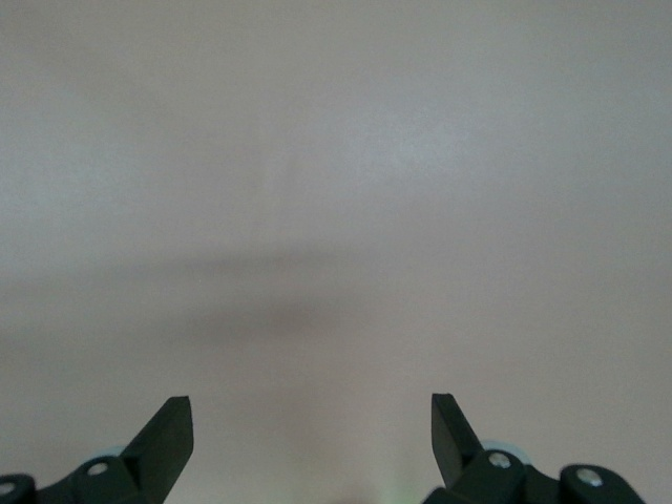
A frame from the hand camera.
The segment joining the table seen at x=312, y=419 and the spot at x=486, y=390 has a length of 11.4 inches.
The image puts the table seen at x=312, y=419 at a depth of 26.4 inches.
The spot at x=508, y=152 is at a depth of 23.4 inches.
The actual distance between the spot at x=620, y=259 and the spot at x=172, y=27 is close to 29.5 inches.
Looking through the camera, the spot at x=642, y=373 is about 25.2 inches away.
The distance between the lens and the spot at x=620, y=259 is 24.1 inches.
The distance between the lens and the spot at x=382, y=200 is 24.1 inches.
